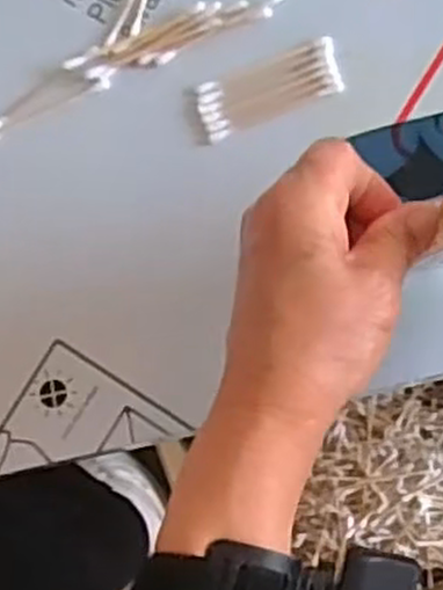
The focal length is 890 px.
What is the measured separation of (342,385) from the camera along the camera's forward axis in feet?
1.02

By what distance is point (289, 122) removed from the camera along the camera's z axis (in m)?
0.45

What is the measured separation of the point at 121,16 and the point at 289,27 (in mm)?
88

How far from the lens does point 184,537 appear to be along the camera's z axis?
291 millimetres

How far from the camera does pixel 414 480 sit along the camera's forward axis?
789 millimetres

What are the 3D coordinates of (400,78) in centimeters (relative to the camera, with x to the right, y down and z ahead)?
(8.9, -10.6, 43.8)

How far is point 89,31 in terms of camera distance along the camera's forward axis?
1.573 ft

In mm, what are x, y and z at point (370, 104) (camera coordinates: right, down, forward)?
(74, -93, 438)

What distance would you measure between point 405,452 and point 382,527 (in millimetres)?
71

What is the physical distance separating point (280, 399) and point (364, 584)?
7.2 centimetres

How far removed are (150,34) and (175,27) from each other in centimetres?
1.4

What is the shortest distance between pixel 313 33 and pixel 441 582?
539mm

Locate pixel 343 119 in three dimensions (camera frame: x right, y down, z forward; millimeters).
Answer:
(61, -85, 440)

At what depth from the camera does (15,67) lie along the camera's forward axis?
0.49m

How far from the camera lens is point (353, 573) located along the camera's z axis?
30.4 centimetres

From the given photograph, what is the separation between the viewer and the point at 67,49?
1.574 ft

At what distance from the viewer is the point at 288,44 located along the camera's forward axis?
1.485ft
